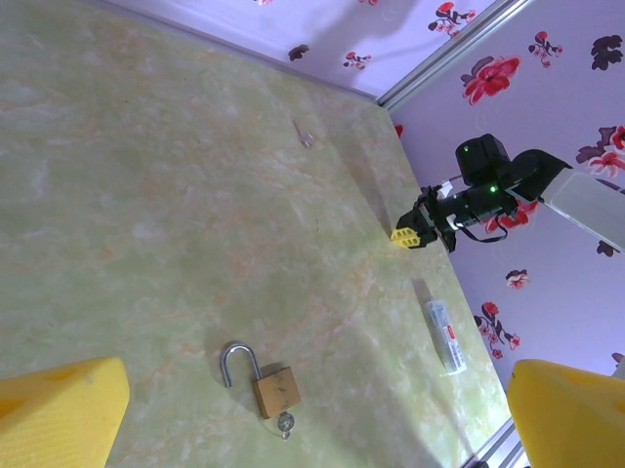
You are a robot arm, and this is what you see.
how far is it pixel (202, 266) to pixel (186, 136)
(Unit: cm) roughly 17.6 cm
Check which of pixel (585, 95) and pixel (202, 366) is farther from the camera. pixel (585, 95)
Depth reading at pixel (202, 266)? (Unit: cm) roughly 42.4 cm
